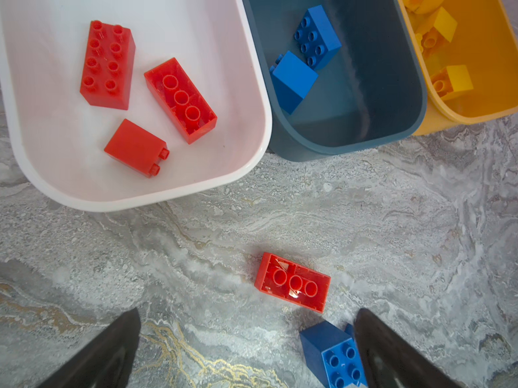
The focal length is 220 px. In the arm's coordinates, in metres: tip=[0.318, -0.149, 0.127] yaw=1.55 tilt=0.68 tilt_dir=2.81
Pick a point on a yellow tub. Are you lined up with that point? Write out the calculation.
Yellow tub: pixel (484, 47)
Going straight down, the gripper lands at: (214, 276)
Gap right in the image ≈ 0.333 m
Gap up in the image ≈ 0.256 m
Image right, in the arm's axes = (cos(yaw), sin(yaw)) = (cos(1.55), sin(1.55)) = (0.021, 1.000)
Image up, in the arm's axes = (-sin(yaw), cos(yaw)) = (-1.000, 0.021)
Move = gap right × image right + gap up × image up = 0.333 × (0.021, 1.000) + 0.256 × (-1.000, 0.021) = (-0.249, 0.338) m
New position = tip + move = (0.318, -0.149) + (-0.249, 0.338) = (0.069, 0.189) m
Distance to move = √((-0.249)² + 0.338²) = 0.420 m
Lined up (within 0.02 m)? 0.420 ≥ 0.02, so no
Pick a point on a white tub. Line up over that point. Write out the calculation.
White tub: pixel (61, 131)
Going straight down, the gripper lands at: (214, 276)
Gap right in the image ≈ -0.122 m
Gap up in the image ≈ 0.108 m
Image right, in the arm's axes = (cos(yaw), sin(yaw)) = (cos(1.55), sin(1.55)) = (0.021, 1.000)
Image up, in the arm's axes = (-sin(yaw), cos(yaw)) = (-1.000, 0.021)
Move = gap right × image right + gap up × image up = -0.122 × (0.021, 1.000) + 0.108 × (-1.000, 0.021) = (-0.111, -0.120) m
New position = tip + move = (0.318, -0.149) + (-0.111, -0.120) = (0.207, -0.269) m
Distance to move = √((-0.111)² + (-0.120)²) = 0.163 m
Lined up to begin with (within 0.02 m)? 0.163 ≥ 0.02, so no
